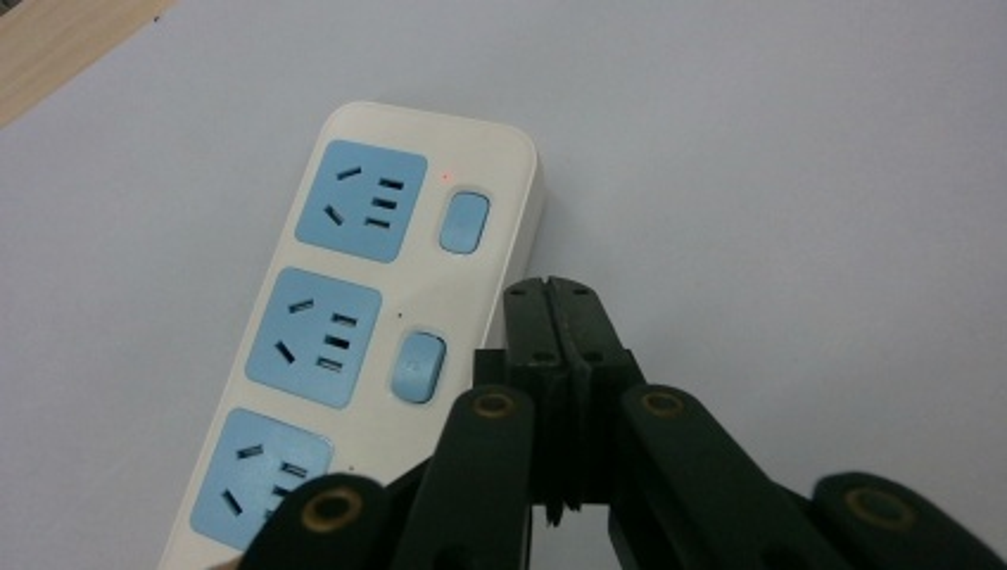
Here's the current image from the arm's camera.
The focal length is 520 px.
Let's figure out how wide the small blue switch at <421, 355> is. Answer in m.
0.012 metres
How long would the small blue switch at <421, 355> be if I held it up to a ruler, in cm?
1.7 centimetres
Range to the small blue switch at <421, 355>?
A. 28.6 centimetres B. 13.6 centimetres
B.
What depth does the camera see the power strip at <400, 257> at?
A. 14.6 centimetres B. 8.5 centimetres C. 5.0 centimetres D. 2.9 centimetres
A.
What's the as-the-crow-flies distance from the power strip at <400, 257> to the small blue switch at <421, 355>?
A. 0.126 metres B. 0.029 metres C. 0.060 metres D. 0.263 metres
B.
